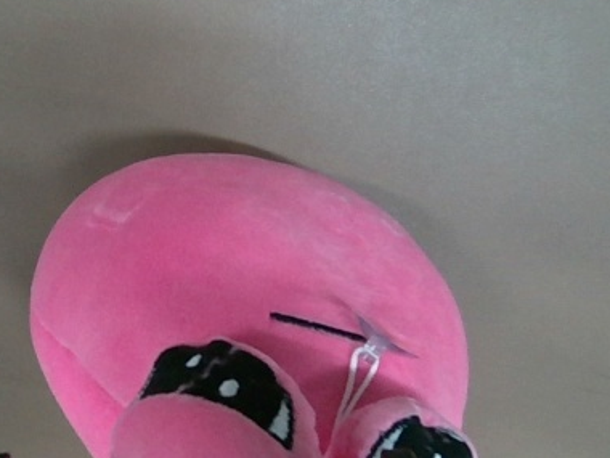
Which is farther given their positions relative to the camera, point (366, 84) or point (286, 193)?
point (366, 84)

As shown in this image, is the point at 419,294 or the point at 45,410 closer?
the point at 419,294

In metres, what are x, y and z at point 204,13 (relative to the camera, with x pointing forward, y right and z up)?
(0.277, -0.045, 0.097)

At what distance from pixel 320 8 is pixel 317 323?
15.9cm

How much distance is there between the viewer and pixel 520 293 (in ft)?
1.108

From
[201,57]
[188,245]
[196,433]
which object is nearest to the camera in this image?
[196,433]

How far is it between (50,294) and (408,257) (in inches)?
5.35

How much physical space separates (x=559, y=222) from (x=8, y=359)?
29.6 cm

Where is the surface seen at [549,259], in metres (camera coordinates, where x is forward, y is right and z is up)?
(0.334, 0.125, -0.016)

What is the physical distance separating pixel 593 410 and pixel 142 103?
0.299 m

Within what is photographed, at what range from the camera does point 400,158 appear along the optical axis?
308 millimetres

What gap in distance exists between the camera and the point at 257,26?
28.2 cm

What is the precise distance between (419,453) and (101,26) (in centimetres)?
22.1

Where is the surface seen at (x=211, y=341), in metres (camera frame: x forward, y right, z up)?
(0.168, -0.026, -0.031)

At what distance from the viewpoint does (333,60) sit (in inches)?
11.41

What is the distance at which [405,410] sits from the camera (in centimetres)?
17.7

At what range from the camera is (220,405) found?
14.7 centimetres

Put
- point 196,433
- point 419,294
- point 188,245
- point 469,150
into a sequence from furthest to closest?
point 469,150, point 419,294, point 188,245, point 196,433

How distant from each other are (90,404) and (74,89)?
0.155 metres

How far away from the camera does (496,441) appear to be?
14.41 inches

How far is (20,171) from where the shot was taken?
28.9 centimetres

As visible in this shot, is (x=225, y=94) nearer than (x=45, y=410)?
Yes

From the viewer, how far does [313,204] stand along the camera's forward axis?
0.767 feet
